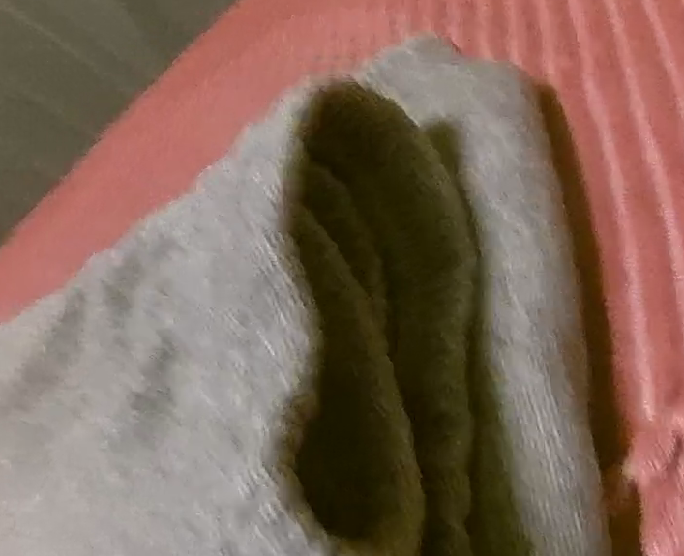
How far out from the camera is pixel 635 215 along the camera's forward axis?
188 millimetres

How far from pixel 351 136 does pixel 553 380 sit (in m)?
0.08

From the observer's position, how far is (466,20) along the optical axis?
30.0 cm

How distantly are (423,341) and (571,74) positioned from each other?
4.67 inches

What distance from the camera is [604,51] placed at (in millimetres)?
230

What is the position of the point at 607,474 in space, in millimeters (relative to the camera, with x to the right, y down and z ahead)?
(63, 45, 157)

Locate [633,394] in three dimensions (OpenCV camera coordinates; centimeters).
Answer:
(7.0, 2.7, 16.3)

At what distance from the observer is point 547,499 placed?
0.14 m

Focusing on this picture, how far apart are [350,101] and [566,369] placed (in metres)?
0.08

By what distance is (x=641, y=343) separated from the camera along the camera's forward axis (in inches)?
6.62

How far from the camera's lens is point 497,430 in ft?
0.52

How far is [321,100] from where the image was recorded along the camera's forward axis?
0.17 m

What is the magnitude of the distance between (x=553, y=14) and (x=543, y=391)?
6.57 inches

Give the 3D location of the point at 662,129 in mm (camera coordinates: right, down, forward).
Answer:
(93, -47, 196)

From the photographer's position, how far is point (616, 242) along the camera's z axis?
0.19 metres

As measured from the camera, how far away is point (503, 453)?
0.15 metres
